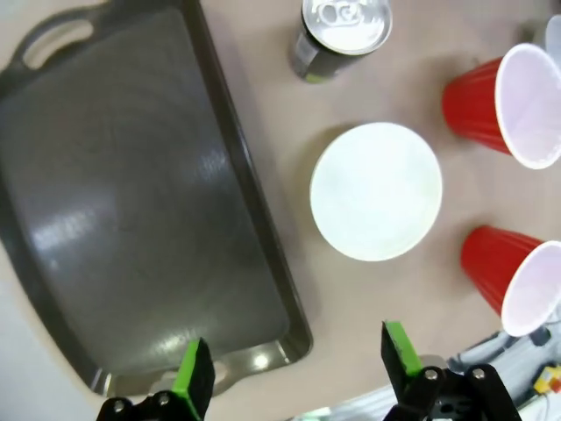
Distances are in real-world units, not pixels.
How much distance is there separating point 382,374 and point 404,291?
13.5cm

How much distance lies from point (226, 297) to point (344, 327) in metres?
0.14

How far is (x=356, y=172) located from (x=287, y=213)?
0.07 metres

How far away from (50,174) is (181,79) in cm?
15.0

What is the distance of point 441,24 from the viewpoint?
26.6cm

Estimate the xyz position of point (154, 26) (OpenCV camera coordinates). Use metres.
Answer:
(-0.102, -0.163, 0.225)

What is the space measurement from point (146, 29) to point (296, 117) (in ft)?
0.51

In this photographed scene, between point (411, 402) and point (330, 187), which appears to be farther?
point (330, 187)

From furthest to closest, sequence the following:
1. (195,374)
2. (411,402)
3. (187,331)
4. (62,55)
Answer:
(187,331) > (62,55) > (195,374) > (411,402)

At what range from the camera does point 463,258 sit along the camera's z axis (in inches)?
12.53

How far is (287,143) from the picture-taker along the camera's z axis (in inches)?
10.83

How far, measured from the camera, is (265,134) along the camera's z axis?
0.884 feet

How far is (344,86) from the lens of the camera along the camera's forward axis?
10.60 inches

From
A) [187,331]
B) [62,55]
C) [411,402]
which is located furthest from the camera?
[187,331]

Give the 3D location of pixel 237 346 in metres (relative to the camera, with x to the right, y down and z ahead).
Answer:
(-0.039, 0.139, 0.323)

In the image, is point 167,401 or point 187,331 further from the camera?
point 187,331

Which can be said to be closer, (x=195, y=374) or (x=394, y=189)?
(x=195, y=374)

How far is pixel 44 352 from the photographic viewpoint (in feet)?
0.97

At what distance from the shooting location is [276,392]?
1.169ft

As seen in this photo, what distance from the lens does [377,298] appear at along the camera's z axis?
1.118ft

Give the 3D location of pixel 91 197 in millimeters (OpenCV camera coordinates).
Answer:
(-165, -18, 256)

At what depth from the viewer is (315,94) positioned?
0.27 metres

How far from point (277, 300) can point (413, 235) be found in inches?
5.83
